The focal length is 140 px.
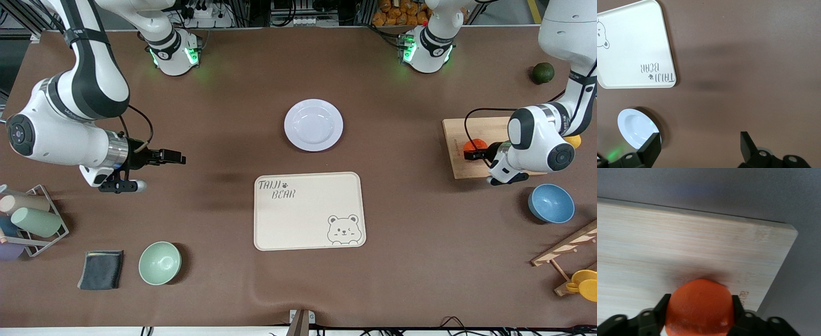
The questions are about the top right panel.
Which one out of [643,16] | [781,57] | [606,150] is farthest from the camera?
[606,150]

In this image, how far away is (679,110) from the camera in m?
0.491

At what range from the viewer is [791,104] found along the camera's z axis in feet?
1.171

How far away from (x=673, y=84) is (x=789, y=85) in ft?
1.112

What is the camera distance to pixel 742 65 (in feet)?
1.192

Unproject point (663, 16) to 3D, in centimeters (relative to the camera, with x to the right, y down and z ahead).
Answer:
(-13.4, -19.6, 38.7)

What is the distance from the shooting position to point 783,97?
1.173 ft

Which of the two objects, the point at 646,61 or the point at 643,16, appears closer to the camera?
the point at 643,16

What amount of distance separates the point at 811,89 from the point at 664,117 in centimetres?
48.3

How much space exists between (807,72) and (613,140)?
899 mm

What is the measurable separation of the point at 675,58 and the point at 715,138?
30.8cm

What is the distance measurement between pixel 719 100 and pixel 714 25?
0.706 feet

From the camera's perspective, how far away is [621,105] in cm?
58.7

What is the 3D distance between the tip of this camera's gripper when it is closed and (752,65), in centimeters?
25.3

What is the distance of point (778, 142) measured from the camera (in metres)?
0.406

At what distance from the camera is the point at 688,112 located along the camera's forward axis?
479mm

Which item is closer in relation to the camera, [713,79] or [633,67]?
[713,79]

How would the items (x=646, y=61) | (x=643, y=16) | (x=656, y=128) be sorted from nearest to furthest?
(x=643, y=16) → (x=646, y=61) → (x=656, y=128)

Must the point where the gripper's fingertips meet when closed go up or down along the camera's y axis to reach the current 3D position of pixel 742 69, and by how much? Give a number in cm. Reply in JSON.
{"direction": "up", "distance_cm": 10.1}

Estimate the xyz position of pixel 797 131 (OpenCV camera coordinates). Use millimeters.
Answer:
(246, 130, 375)

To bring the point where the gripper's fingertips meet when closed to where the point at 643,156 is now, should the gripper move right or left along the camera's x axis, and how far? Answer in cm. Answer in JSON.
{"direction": "left", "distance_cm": 4.5}

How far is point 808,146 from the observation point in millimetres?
381

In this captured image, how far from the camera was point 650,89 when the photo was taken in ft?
1.639

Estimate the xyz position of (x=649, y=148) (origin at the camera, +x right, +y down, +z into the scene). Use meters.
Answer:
(-0.054, 0.057, 0.120)

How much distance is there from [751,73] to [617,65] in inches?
19.07

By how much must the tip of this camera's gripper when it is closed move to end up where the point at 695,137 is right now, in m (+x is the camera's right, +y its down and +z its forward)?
(-0.042, 0.141, 0.346)

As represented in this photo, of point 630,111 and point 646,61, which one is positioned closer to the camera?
point 646,61
